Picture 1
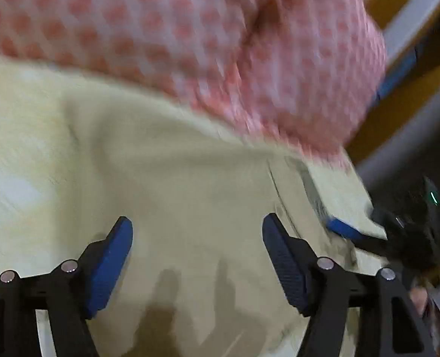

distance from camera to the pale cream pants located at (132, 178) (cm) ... 17
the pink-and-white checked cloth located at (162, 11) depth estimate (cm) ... 21
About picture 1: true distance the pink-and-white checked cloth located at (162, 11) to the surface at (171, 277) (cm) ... 28
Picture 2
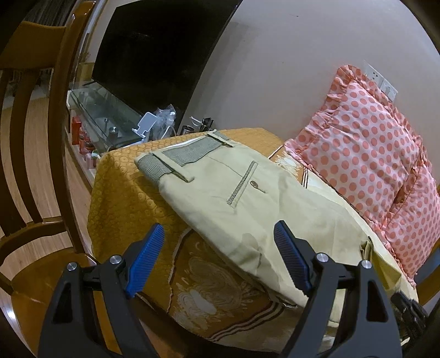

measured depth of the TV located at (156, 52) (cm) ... 59
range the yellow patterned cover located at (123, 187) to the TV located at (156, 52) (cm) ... 77
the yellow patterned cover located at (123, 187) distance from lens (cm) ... 15
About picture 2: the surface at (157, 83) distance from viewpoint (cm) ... 64
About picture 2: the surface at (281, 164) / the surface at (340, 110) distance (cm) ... 33
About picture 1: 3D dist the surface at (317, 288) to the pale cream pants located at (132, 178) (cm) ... 15
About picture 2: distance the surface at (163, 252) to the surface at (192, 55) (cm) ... 66
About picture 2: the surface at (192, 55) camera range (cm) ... 52
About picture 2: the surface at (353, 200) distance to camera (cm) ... 41
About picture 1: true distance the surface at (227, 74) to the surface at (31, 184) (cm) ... 31
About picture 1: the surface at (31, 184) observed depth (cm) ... 13
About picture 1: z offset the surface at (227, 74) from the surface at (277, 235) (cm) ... 23
